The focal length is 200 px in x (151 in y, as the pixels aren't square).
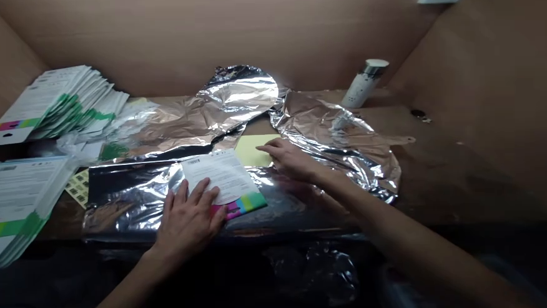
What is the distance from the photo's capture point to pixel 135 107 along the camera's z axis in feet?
1.782

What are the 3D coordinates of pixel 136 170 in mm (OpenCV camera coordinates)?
(-317, 52, 420)

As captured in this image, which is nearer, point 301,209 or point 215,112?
point 301,209

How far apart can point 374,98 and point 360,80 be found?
16.7cm

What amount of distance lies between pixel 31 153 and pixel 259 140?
598mm

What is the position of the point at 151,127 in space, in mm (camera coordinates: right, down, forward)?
(-371, -101, 536)

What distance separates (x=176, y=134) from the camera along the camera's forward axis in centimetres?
51.3

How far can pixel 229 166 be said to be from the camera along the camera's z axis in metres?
0.465

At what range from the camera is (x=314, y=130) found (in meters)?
0.595

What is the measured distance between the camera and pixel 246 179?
452 millimetres

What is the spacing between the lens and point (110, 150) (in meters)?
0.457

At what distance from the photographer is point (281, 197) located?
445mm

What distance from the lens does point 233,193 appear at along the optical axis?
1.393 ft

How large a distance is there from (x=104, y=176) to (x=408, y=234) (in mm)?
556

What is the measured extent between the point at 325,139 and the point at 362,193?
0.250 meters

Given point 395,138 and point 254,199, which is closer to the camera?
point 254,199

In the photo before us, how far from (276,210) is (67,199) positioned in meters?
0.441

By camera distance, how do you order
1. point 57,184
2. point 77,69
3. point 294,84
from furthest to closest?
point 294,84 > point 77,69 > point 57,184

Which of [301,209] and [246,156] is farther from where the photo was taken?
[246,156]

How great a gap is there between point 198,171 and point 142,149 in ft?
0.583

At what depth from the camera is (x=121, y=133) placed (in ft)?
1.652

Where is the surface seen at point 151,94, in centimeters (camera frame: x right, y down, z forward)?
(-43.5, -28.0, 60.7)

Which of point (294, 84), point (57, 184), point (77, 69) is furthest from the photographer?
point (294, 84)
